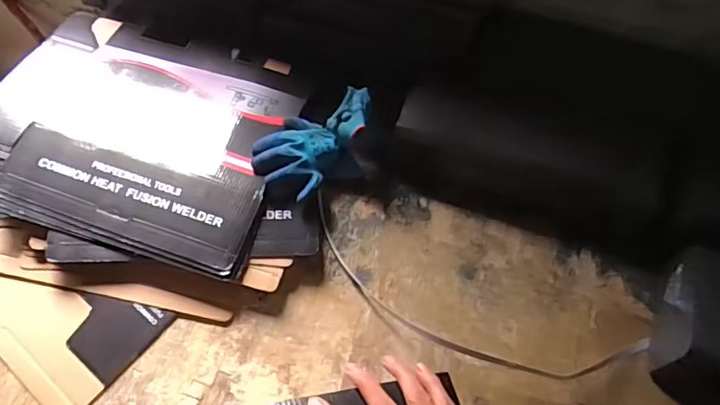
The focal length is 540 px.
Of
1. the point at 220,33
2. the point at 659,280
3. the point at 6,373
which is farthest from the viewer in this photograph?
the point at 220,33

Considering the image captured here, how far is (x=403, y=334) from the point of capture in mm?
673

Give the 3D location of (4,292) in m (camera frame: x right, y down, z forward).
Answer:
(-0.452, 0.115, 0.634)

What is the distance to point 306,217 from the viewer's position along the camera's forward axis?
0.701 metres

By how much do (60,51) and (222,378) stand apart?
1.795ft

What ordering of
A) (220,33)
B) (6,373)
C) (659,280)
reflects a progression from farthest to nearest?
(220,33) > (659,280) > (6,373)

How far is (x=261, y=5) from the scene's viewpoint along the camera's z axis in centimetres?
78.9

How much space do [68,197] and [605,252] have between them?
74.6cm

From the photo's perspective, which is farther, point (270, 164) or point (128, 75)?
point (128, 75)

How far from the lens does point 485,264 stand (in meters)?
0.744

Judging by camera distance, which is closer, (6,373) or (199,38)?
(6,373)

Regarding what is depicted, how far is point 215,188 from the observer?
0.677m

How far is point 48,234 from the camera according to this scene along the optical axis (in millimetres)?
634

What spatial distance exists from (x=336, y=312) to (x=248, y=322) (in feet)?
0.363

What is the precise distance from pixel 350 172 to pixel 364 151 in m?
0.038

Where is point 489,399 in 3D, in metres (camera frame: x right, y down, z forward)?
(0.146, 0.227, 0.659)

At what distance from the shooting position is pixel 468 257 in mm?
744

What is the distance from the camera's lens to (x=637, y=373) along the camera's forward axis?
0.679 metres

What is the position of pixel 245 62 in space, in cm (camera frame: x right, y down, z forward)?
(-17.8, -21.6, 80.4)

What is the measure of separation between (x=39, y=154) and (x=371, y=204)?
0.457 meters

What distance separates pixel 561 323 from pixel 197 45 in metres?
0.644

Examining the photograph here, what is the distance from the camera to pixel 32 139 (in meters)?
0.675

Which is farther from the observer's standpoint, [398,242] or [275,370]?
[398,242]
